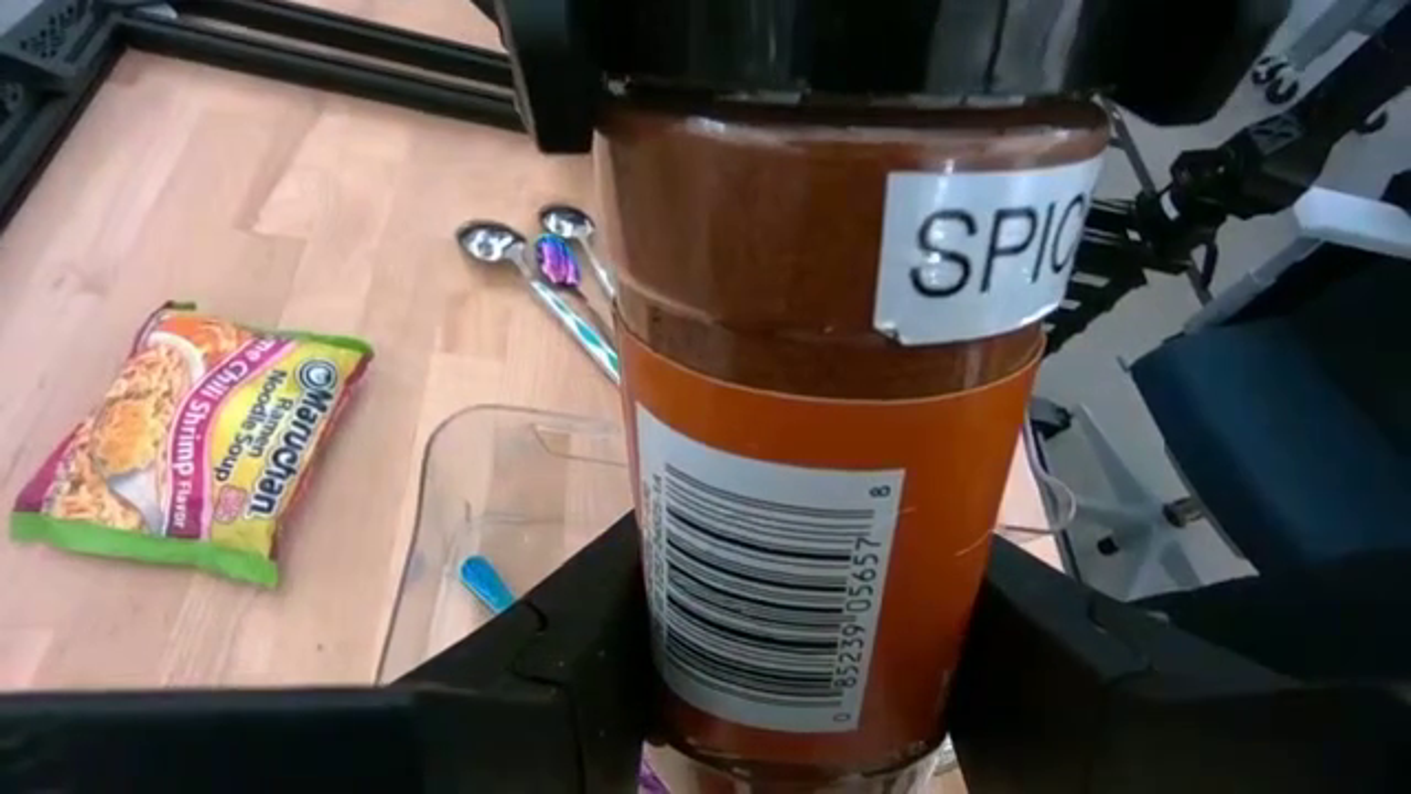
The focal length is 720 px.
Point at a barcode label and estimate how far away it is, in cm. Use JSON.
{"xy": [766, 539], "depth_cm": 6.5}
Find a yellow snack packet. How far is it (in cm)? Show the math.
Location: (168, 484)
Edge pixels: (166, 561), (215, 319)
Apparent span = √((215 - 166)² + (561 - 319)²) = 247 px
Actual span ≈ 13.3 cm
Depth = focal length · actual span / apparent span = 720 · 13.3 / 247 = 38.8 cm
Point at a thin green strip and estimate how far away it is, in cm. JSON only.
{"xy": [80, 537], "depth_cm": 34.9}
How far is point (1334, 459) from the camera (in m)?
1.173
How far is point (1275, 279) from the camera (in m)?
1.254
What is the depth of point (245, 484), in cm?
36.3
